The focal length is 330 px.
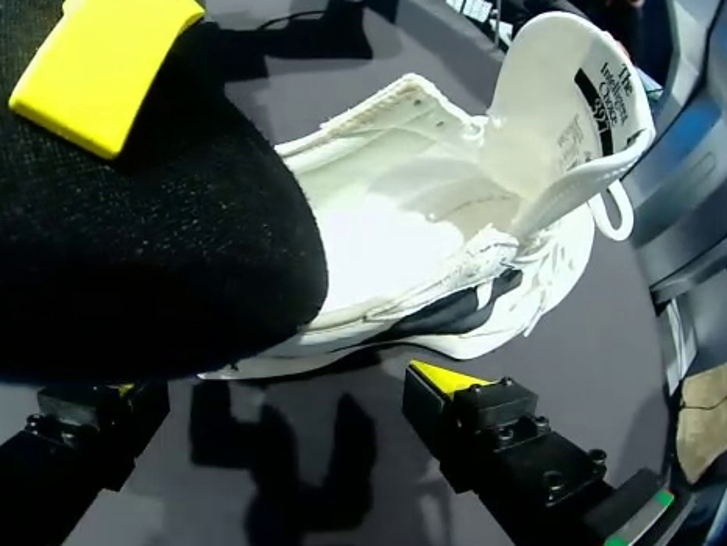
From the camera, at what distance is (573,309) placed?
0.230 meters

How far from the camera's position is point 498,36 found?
121.8cm

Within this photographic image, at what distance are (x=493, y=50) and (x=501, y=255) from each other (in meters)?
0.438

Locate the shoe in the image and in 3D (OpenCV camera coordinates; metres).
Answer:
(437, 226), at (0.049, -0.029, 0.210)

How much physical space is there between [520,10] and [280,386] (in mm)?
1757

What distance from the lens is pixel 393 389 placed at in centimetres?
18.2

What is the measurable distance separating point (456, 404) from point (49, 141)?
0.102 metres

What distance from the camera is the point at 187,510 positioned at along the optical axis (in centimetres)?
13.0

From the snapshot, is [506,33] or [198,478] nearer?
[198,478]

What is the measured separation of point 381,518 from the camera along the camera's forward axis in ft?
0.500

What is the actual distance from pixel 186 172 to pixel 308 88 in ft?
0.831

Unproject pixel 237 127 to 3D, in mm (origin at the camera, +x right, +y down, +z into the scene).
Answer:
(-31, -37, 74)

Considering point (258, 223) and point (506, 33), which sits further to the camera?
point (506, 33)

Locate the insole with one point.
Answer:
[33, 220]

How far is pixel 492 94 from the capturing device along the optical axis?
0.317 meters

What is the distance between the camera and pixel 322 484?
154 millimetres

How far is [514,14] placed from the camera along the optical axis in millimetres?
1110

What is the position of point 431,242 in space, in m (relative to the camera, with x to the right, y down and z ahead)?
(0.044, -0.019, 0.209)

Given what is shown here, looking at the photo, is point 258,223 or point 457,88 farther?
point 457,88
